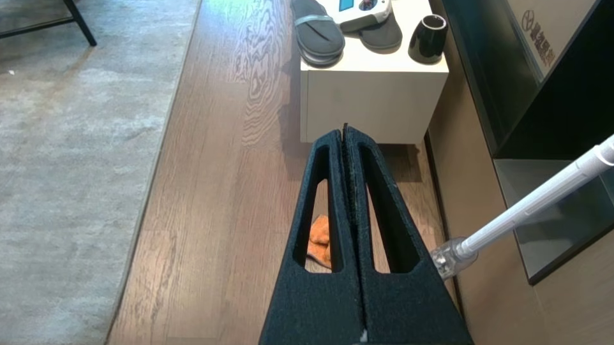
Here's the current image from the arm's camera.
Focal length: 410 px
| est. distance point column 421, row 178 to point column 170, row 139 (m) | 0.87 |
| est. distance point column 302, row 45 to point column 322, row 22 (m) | 0.09 |
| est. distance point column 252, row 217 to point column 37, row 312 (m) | 0.62 |
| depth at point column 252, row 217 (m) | 1.26 |
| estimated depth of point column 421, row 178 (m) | 1.36 |
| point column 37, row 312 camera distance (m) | 1.08 |
